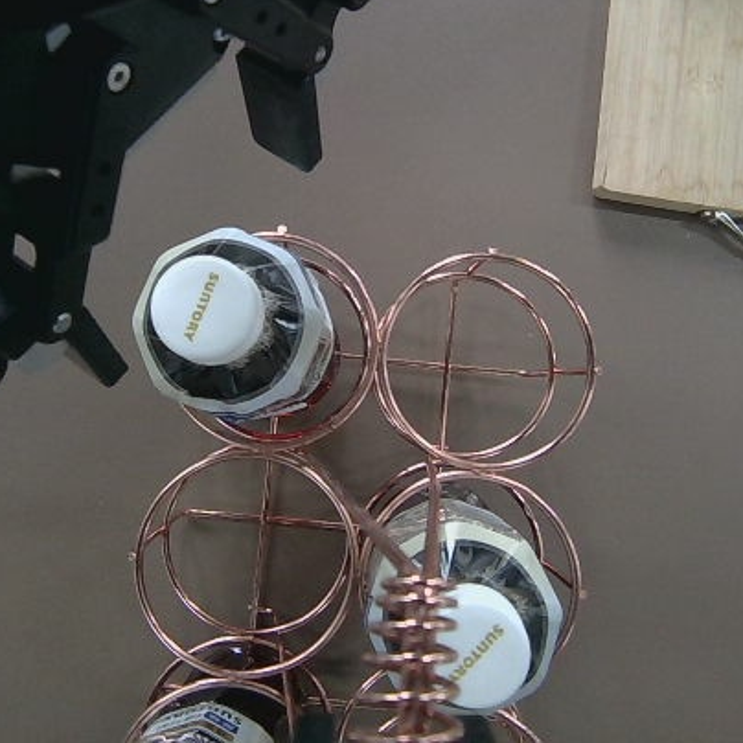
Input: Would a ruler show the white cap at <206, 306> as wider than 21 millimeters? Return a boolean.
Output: True
